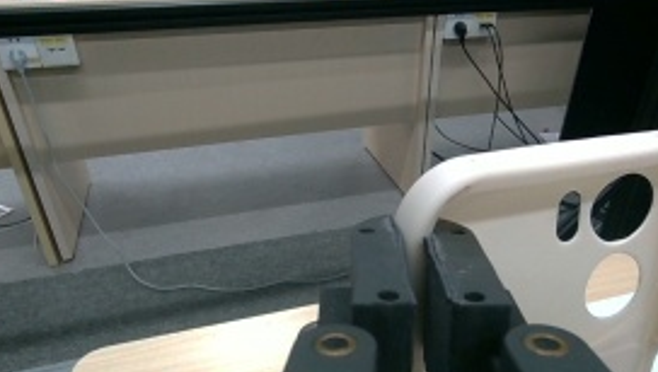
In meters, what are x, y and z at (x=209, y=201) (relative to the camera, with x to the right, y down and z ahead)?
(-0.448, 0.062, 2.020)

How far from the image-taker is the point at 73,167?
1.937 m

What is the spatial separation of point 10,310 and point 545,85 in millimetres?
1820

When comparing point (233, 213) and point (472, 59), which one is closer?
point (472, 59)

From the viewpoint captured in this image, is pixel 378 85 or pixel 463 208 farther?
pixel 378 85

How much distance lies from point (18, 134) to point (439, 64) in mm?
1232

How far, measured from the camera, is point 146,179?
2.187m

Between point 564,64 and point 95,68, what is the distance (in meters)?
1.473

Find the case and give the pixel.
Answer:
(591,237)

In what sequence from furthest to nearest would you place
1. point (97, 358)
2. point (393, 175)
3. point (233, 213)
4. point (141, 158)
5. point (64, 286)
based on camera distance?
point (141, 158)
point (393, 175)
point (233, 213)
point (64, 286)
point (97, 358)

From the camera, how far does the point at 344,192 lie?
2.066m

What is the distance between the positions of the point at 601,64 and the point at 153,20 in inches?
44.30

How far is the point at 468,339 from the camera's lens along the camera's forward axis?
0.072 m

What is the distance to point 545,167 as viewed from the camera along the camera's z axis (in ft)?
0.350

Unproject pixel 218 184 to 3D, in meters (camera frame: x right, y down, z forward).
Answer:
(-0.437, -0.002, 2.146)

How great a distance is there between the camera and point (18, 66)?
1.408 meters

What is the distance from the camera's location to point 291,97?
165.7cm

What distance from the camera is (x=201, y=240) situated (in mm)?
1794
